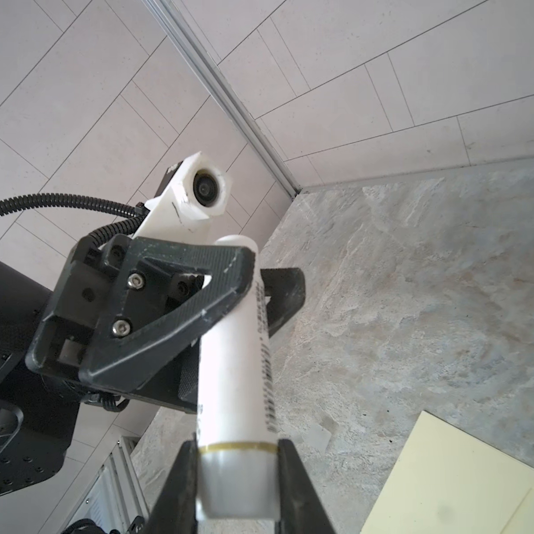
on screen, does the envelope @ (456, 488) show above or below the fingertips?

The envelope @ (456, 488) appears below the fingertips in the shot.

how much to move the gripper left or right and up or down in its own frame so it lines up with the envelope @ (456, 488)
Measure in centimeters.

The alignment correction needed for the envelope @ (456, 488) in the gripper's own frame is 21.5 cm right and 19.3 cm down.

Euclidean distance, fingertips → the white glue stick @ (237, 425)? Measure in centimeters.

About 1.5 cm from the white glue stick @ (237, 425).

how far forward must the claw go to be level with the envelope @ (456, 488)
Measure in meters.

Close to 0.106 m.

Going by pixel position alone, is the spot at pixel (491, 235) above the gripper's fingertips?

Yes.

